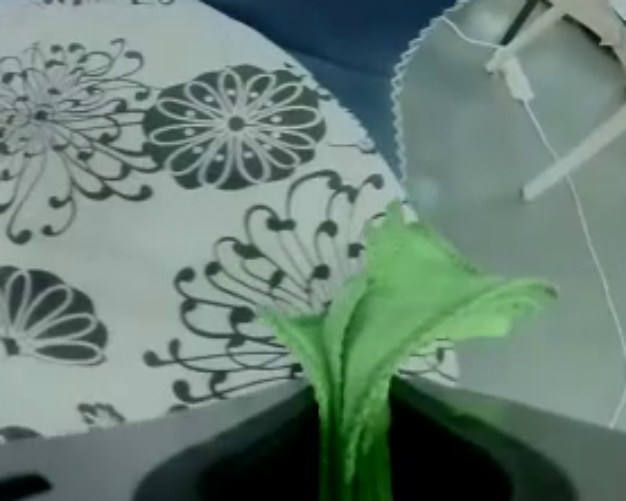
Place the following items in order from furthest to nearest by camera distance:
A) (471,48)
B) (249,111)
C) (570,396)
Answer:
(471,48) → (570,396) → (249,111)

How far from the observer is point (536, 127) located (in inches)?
36.82

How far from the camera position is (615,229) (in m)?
0.91

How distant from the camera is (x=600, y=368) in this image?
72.0 cm

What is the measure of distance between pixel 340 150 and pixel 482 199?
75.2 centimetres

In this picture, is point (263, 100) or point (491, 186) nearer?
point (263, 100)

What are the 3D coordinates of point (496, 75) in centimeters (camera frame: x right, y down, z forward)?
(61.8, -59.8, 96.1)

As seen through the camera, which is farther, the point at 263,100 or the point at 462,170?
the point at 462,170

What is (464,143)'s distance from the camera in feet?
2.73

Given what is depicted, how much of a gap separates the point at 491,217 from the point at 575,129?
69.9 cm

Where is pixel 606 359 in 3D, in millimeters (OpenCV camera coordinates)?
(809, 336, 735)

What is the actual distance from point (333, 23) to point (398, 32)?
4.4cm

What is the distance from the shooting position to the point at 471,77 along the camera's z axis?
3.034 feet

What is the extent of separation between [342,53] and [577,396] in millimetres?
947

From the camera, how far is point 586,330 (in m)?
0.74

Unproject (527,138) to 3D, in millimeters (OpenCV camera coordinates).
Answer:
(680, -351, 910)

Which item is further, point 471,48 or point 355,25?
point 471,48

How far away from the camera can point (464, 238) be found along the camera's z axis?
0.74 metres

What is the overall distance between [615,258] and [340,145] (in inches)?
47.51

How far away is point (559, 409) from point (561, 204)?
60.3cm

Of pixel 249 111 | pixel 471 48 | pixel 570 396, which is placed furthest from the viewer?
pixel 471 48

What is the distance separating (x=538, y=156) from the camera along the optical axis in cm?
90.5

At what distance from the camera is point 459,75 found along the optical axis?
2.990ft
